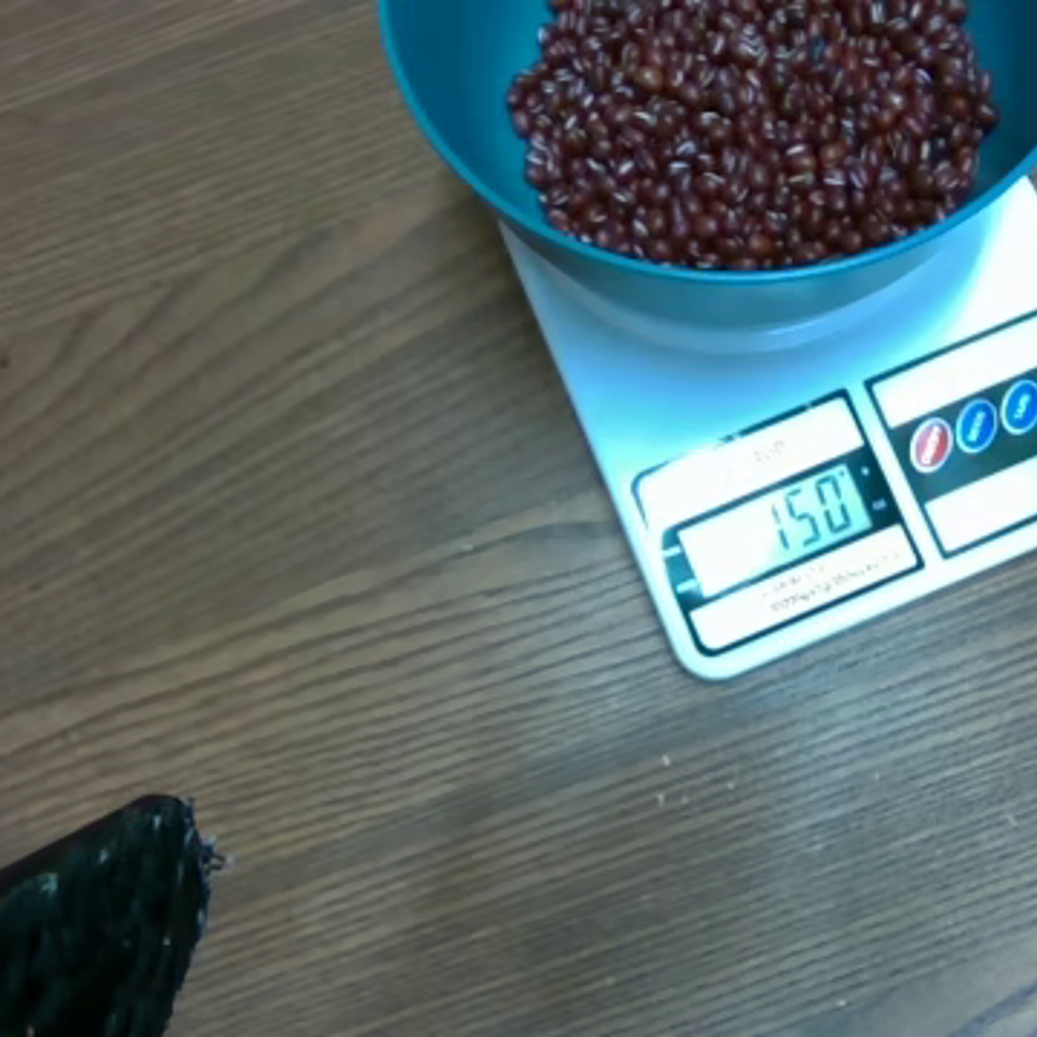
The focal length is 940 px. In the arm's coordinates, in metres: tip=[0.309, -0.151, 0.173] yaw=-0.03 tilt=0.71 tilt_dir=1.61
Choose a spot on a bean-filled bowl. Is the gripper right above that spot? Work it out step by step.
Bean-filled bowl: pixel (730, 154)
Going straight down, the gripper lands at: (688, 792)
Offset right in the image: about 0.011 m
Offset up in the image: about 0.164 m
Image right, in the arm's axes = (cos(yaw), sin(yaw)) = (cos(-0.03), sin(-0.03)) = (1.000, -0.030)
Image up, in the arm's axes = (-sin(yaw), cos(yaw)) = (0.030, 1.000)
Move = offset right * image right + offset up * image up = 0.011 * (1.000, -0.030) + 0.164 * (0.030, 1.000) = (0.016, 0.164) m
Target = tip + move = (0.309, -0.151) + (0.016, 0.164) = (0.325, 0.013) m
Distance to move = sqrt(0.016^2 + 0.164^2) = 0.165 m
Lined up (within 0.02 m)? 0.165 >= 0.02, so no
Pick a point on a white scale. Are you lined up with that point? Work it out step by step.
White scale: pixel (845, 465)
Going straight down, the gripper lands at: (688, 792)
Offset right in the image: about 0.044 m
Offset up in the image: about 0.091 m
Image right, in the arm's axes = (cos(yaw), sin(yaw)) = (cos(-0.03), sin(-0.03)) = (1.000, -0.030)
Image up, in the arm's axes = (-sin(yaw), cos(yaw)) = (0.030, 1.000)
Move = offset right * image right + offset up * image up = 0.044 * (1.000, -0.030) + 0.091 * (0.030, 1.000) = (0.047, 0.090) m
Target = tip + move = (0.309, -0.151) + (0.047, 0.090) = (0.356, -0.061) m
Distance to move = sqrt(0.047^2 + 0.090^2) = 0.102 m
Lined up (within 0.02 m)? 0.102 >= 0.02, so no
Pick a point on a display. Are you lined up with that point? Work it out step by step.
Display: pixel (807, 517)
Going straight down, the gripper lands at: (688, 792)
Offset right in the image: about 0.034 m
Offset up in the image: about 0.077 m
Image right, in the arm's axes = (cos(yaw), sin(yaw)) = (cos(-0.03), sin(-0.03)) = (1.000, -0.030)
Image up, in the arm's axes = (-sin(yaw), cos(yaw)) = (0.030, 1.000)
Move = offset right * image right + offset up * image up = 0.034 * (1.000, -0.030) + 0.077 * (0.030, 1.000) = (0.036, 0.076) m
Target = tip + move = (0.309, -0.151) + (0.036, 0.076) = (0.345, -0.075) m
Distance to move = sqrt(0.036^2 + 0.076^2) = 0.084 m
Lined up (within 0.02 m)? 0.084 >= 0.02, so no
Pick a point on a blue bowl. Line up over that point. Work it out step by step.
Blue bowl: pixel (462, 41)
Going straight down, the gripper lands at: (688, 792)
Offset right in the image: about -0.059 m
Offset up in the image: about 0.190 m
Image right, in the arm's axes = (cos(yaw), sin(yaw)) = (cos(-0.03), sin(-0.03)) = (1.000, -0.030)
Image up, in the arm's axes = (-sin(yaw), cos(yaw)) = (0.030, 1.000)
Move = offset right * image right + offset up * image up = -0.059 * (1.000, -0.030) + 0.190 * (0.030, 1.000) = (-0.053, 0.192) m
Target = tip + move = (0.309, -0.151) + (-0.053, 0.192) = (0.256, 0.041) m
Distance to move = sqrt((-0.053)^2 + 0.192^2) = 0.199 m
Already lined up (within 0.02 m)? 0.199 >= 0.02, so no
